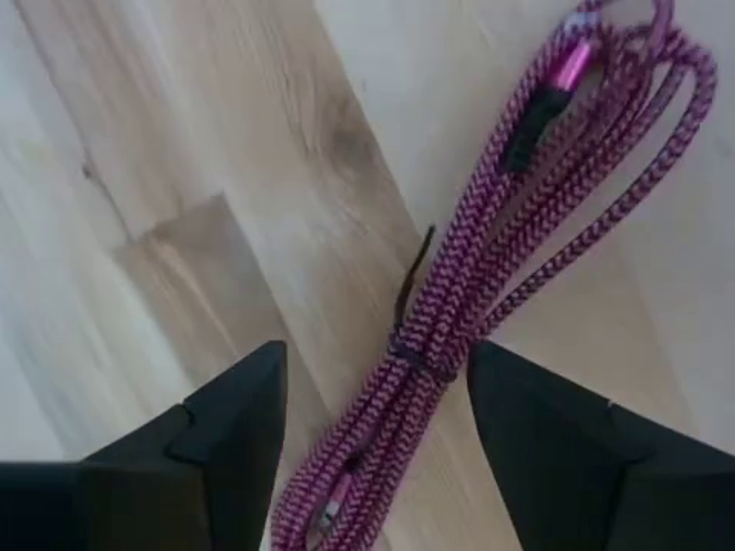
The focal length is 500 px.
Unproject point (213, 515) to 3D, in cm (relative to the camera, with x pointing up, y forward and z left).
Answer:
(-3.0, 6.0, 1.9)

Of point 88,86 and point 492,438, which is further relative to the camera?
point 88,86

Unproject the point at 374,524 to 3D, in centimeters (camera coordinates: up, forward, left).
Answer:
(-6.8, 13.4, -0.2)

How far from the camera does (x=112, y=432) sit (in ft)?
0.50

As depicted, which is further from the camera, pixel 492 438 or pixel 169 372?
pixel 169 372

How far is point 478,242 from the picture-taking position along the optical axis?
0.12 m

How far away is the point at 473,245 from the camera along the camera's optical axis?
0.12 meters

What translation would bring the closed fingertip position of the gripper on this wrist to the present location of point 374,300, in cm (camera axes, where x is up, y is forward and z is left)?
(1.3, 2.7, 0.1)

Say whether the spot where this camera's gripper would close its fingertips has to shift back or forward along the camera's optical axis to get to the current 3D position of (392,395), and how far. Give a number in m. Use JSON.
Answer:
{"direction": "forward", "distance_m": 0.019}

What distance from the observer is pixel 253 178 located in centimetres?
13.6

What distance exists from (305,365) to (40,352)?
8.7 centimetres

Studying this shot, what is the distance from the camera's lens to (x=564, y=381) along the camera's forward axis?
0.280 feet

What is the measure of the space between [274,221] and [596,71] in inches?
3.43

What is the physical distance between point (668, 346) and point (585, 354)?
20mm

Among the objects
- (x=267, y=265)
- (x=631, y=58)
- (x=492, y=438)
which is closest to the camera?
(x=492, y=438)

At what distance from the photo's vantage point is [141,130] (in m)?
0.14

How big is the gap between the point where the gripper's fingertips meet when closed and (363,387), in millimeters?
25

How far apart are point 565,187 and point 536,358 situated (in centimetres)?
4.5

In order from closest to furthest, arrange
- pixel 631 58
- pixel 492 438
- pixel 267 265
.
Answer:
pixel 492 438
pixel 631 58
pixel 267 265

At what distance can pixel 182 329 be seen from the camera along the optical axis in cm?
14.4

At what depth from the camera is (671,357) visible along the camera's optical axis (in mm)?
130

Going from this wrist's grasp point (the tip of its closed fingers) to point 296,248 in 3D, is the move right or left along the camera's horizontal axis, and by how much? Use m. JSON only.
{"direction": "left", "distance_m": 0.023}

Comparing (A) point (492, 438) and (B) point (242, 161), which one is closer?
(A) point (492, 438)

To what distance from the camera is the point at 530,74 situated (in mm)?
118

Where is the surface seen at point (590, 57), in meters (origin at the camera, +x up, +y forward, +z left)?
(0.050, 0.116, -0.051)

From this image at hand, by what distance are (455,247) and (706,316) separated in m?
0.07

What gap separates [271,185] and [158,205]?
35mm
